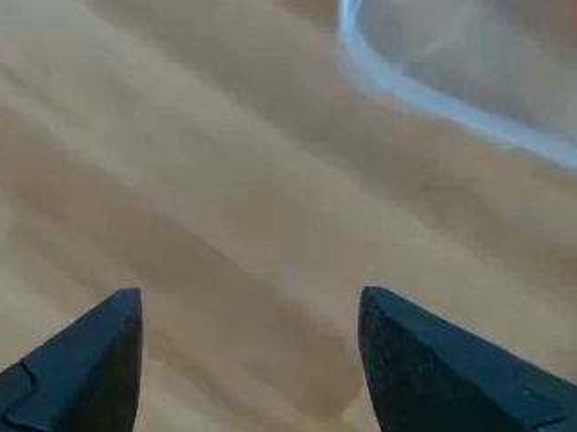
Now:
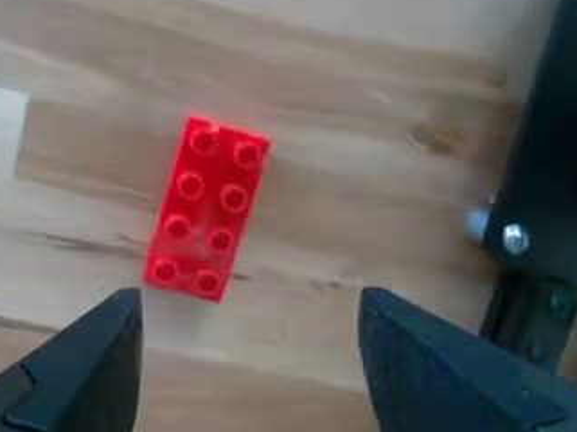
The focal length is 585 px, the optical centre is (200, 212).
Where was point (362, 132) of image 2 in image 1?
out of view
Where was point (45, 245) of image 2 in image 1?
out of view
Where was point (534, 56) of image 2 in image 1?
out of view
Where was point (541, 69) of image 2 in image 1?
out of view
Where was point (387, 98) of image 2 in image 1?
out of view
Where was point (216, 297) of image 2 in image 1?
out of view
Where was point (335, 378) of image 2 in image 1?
out of view
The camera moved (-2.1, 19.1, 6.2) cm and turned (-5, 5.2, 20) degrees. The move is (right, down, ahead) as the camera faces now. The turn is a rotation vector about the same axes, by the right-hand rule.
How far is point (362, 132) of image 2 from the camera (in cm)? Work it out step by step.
In image 1: out of view, so can't triangulate
Depth by eye: about 22.5 cm
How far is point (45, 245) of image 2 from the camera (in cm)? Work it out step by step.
In image 1: out of view, so can't triangulate
Depth by eye: about 22.7 cm
